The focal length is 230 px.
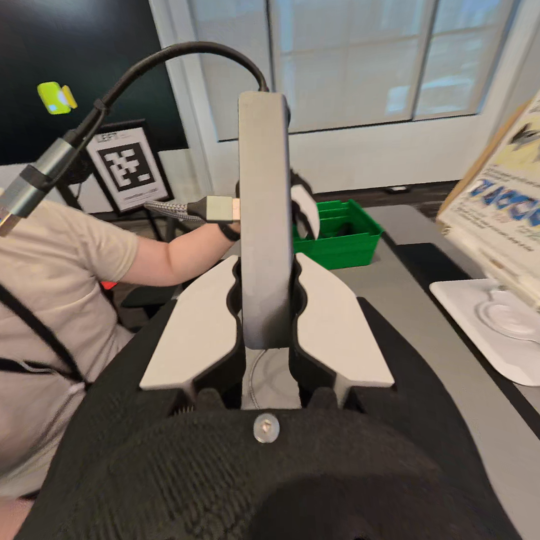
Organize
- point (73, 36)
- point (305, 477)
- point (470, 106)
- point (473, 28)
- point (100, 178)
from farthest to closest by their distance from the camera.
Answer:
point (470, 106) → point (473, 28) → point (73, 36) → point (100, 178) → point (305, 477)

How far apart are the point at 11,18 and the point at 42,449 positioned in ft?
6.03

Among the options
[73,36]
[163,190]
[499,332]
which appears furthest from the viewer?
[73,36]

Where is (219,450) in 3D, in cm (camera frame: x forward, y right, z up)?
(4.7, -1.0, -3.7)

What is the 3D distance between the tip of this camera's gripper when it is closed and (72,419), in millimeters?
110

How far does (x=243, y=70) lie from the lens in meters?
2.36

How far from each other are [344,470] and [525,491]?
1.258 ft

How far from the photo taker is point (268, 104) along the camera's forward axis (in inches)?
4.87

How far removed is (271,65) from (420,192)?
7.356 feet

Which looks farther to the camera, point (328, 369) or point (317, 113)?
point (317, 113)

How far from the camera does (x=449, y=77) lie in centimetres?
238.2

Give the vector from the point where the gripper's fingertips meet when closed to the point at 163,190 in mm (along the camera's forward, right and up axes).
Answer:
(845, -465, 342)

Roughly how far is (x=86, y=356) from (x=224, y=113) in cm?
290.7

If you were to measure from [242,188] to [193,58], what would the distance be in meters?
3.08

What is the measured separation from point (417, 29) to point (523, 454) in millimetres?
3368

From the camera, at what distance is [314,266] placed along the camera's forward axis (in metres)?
0.11

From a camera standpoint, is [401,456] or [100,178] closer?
[401,456]

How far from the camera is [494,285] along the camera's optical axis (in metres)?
0.47

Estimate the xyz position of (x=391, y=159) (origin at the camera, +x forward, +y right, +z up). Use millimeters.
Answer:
(2770, 1488, 1353)

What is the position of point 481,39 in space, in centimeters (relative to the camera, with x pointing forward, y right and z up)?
(221.6, 206.5, 225.5)

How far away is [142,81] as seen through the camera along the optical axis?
1.20 metres

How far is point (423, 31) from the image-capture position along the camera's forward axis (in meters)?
2.19

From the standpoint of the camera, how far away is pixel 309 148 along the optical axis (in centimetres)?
271.0

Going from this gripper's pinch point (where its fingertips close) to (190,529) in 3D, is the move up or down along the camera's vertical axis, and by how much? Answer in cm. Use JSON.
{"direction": "down", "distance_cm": 5.0}

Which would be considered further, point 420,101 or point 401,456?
point 420,101

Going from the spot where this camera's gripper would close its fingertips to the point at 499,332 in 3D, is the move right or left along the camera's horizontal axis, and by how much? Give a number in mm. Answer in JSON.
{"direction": "right", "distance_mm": 394}

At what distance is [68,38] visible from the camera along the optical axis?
1105 mm
